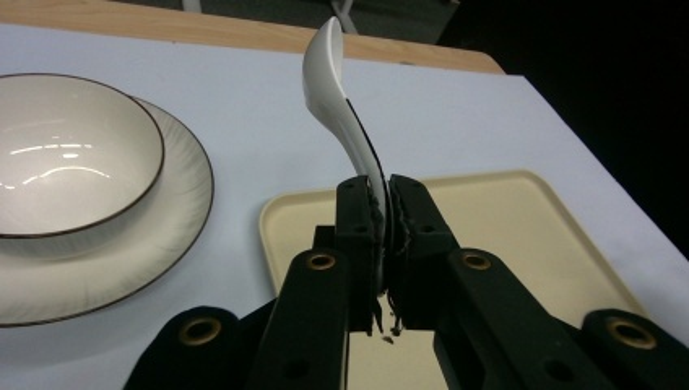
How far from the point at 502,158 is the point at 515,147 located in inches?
1.91

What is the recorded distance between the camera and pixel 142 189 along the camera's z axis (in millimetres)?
244

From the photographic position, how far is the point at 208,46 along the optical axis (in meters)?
0.396

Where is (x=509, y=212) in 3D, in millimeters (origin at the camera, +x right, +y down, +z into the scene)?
(190, 19, 406)

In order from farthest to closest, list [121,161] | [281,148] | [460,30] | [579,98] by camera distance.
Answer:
[460,30] → [579,98] → [281,148] → [121,161]

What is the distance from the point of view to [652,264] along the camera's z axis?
1.466ft

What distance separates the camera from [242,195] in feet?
0.976

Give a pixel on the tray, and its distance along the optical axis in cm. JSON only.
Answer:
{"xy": [506, 220], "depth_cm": 39.5}

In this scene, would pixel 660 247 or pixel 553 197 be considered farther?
pixel 660 247

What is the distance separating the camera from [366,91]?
0.450 metres

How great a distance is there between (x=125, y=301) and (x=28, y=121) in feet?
0.416

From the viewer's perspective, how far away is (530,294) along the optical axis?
2.47 inches

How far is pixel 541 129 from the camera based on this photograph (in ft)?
1.832

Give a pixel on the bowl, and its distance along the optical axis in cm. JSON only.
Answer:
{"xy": [70, 163], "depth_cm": 24.1}

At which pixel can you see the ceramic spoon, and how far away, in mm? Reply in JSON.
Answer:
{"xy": [337, 85], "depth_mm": 111}

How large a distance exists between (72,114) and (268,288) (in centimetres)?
17.4

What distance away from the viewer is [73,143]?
0.237 meters

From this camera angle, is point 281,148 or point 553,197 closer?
point 281,148

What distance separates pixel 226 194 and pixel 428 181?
8.00 inches

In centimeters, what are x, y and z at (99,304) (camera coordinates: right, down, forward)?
(-14.0, 6.3, 20.1)
